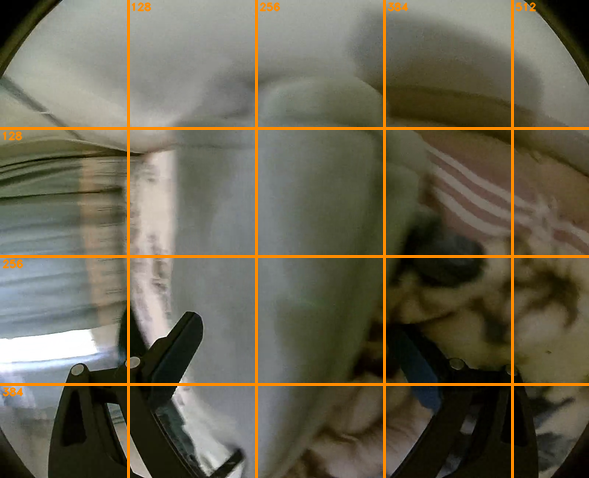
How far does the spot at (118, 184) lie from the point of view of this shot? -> 102.8 cm, roughly.
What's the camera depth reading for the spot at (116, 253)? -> The depth is 112.9 cm.
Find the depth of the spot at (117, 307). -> Approximately 122.0 cm.
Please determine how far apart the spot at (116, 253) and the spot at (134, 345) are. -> 59.0 cm
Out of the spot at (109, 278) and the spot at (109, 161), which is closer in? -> The spot at (109, 161) is closer to the camera.
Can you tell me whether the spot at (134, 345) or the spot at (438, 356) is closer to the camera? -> The spot at (438, 356) sits closer.
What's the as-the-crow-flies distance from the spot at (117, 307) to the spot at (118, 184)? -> ~86.9 cm
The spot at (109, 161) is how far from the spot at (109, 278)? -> Around 75.1 cm, point to point.
